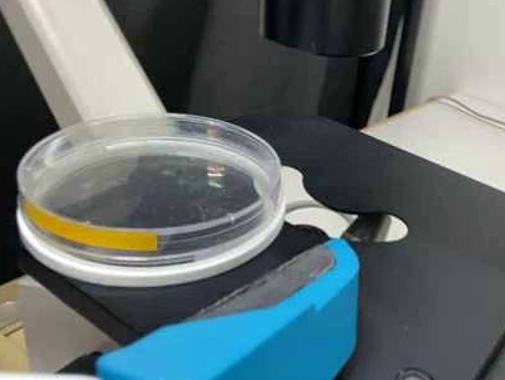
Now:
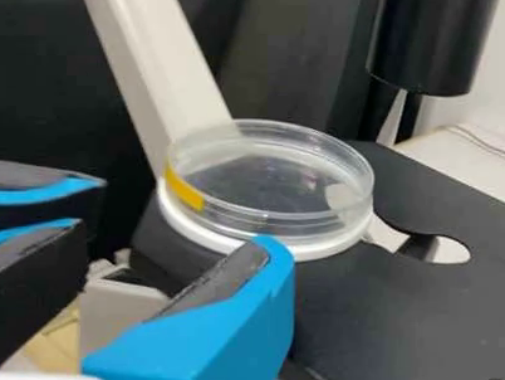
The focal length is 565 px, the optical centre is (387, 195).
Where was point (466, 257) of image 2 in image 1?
[403, 234]
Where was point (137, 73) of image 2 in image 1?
[47, 59]
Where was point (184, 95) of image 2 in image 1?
[99, 79]
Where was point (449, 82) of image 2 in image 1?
[351, 42]
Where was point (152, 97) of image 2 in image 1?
[64, 84]
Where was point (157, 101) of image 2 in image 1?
[70, 87]
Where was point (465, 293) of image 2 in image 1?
[395, 274]
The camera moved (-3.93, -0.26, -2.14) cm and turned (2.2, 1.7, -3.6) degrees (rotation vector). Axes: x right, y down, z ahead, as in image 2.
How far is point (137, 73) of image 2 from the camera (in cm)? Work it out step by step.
In image 1: (47, 59)
Lens distortion: small
Without the rotation = (47, 59) rotated by (-2.2, -1.7, 3.6) degrees = (36, 58)
Parallax in x = 36 − 137 = -101 px
Pixels from centre = 36 − 387 = -351 px
Depth = (focal length × move right − pixels from centre × move ahead) / parallax = (565 × (-3.93) − (-351) × (-2.14)) / (-101) = (-2220.45 − 751.14) / (-101) = -2971.59 / (-101) = 29.4 cm
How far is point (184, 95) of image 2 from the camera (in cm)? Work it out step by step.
In image 1: (99, 79)
Lens distortion: small
Without the rotation = (99, 79) rotated by (-2.2, -1.7, 3.6) degrees = (87, 81)
Parallax in x = 87 − 184 = -97 px
Pixels from centre = 87 − 387 = -300 px
Depth = (focal length × move right − pixels from centre × move ahead) / parallax = (565 × (-3.93) − (-300) × (-2.14)) / (-97) = (-2220.45 − 642) / (-97) = -2862.45 / (-97) = 29.5 cm
